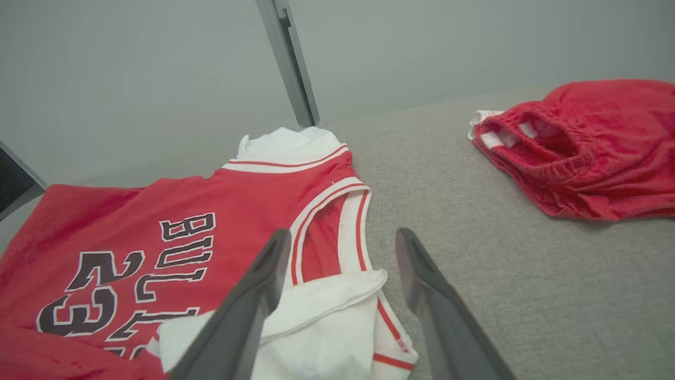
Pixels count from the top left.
Give me the depth of the spot at pixel (x=151, y=349).
(a) 16.7 cm (b) 26.7 cm
Answer:
a
Which object has the greater depth, the spot at pixel (x=74, y=126) or the garment near (x=211, y=211)?
(a) the spot at pixel (x=74, y=126) (b) the garment near (x=211, y=211)
Answer:
a
Depth to the spot at pixel (x=96, y=45), please.
(a) 63.5 cm (b) 13.4 cm (c) 138.3 cm (d) 29.1 cm
Answer:
a
